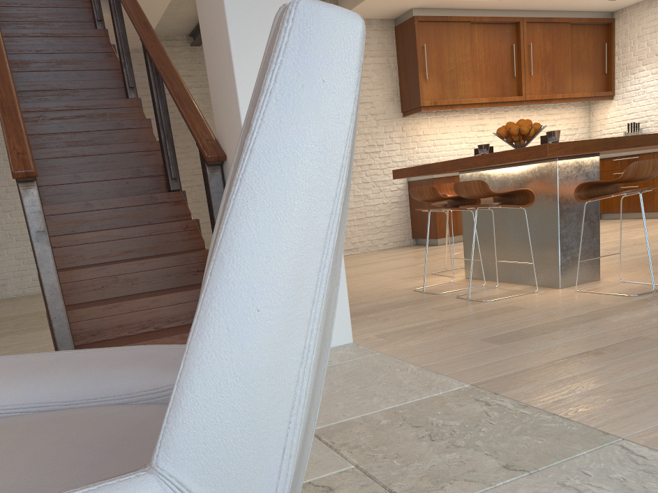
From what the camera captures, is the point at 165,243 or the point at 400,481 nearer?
the point at 400,481

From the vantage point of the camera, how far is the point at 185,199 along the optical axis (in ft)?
13.3

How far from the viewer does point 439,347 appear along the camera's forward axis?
9.61 ft

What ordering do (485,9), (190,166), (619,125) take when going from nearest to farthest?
1. (190,166)
2. (485,9)
3. (619,125)

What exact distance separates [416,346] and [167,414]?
2.47 meters

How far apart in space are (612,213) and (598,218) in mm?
5042

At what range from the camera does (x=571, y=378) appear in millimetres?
2258

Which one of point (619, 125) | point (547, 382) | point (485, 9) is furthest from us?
point (619, 125)

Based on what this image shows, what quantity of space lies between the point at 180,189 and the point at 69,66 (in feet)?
6.39

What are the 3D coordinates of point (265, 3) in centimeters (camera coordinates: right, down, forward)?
(-29, -108, 301)

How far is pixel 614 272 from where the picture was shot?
4.47 metres

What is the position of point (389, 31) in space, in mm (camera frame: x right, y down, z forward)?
(763, -2644, 8199)

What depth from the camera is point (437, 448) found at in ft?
5.77

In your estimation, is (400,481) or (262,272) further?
(400,481)

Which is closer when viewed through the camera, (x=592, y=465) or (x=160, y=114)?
(x=592, y=465)

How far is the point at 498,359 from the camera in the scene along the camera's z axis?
8.58ft

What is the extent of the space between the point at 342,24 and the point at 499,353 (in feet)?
7.36

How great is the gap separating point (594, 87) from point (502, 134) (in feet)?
18.3

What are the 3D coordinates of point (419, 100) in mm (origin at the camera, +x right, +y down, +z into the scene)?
(1117, -1763, 7901)

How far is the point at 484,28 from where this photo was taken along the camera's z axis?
835 cm

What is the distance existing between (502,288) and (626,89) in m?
6.13

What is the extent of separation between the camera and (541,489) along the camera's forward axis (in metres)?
1.44

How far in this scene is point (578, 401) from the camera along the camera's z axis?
2015mm
